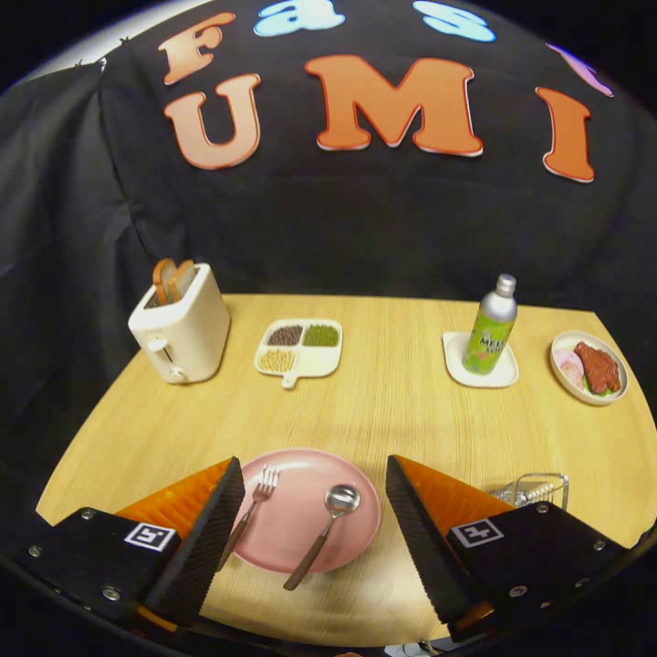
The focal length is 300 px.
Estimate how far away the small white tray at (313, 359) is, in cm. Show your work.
Real size ≈ 16.1 cm
Opposite edges: (255, 354), (339, 354)
Size in pixels = 339 - 255 = 84 px
Distance from the camera = focal length * real size / size in pixels = 300 * 16.1 / 84 = 57.5 cm
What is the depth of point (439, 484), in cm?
10.5
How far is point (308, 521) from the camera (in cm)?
30.4
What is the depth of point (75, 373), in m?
0.741
